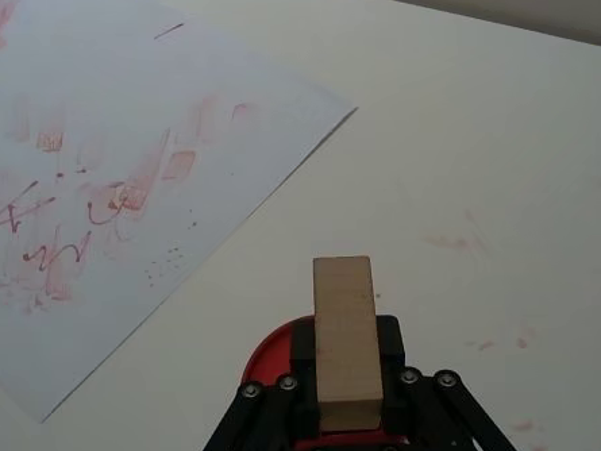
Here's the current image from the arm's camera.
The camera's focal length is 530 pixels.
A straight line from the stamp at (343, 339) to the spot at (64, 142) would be 0.204 m long.
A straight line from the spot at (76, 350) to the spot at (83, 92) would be 0.144 m long.
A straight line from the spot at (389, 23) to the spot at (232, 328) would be 0.210 m long.
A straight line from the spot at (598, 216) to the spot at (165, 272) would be 0.215 m long.
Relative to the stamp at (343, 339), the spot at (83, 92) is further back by 0.146 m.
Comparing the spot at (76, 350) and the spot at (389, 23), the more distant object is the spot at (389, 23).
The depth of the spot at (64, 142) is 0.284 m.
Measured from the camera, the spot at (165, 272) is 0.253 m away.
